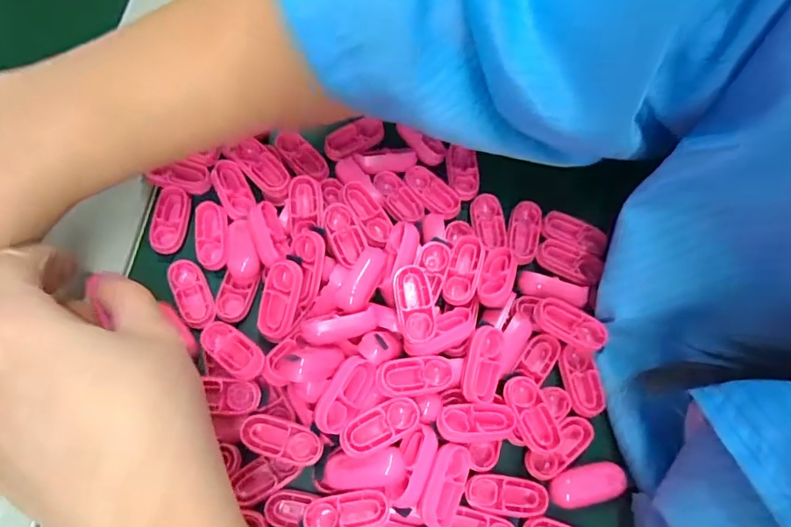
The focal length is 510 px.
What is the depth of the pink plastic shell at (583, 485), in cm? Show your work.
Opposite edges: (549, 495), (626, 476)
Physical span ≈ 3.4 cm
Apparent span = √((626 - 549)² + (495 - 476)²) = 79 px
Depth = focal length · physical span / apparent span = 510 · 3.4 / 79 = 21.9 cm
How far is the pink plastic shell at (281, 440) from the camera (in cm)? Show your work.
Opposite edges: (241, 426), (322, 455)
Physical span ≈ 3.5 cm
Apparent span = √((322 - 241)² + (455 - 426)²) = 86 px
Depth = focal length · physical span / apparent span = 510 · 3.5 / 86 = 20.8 cm
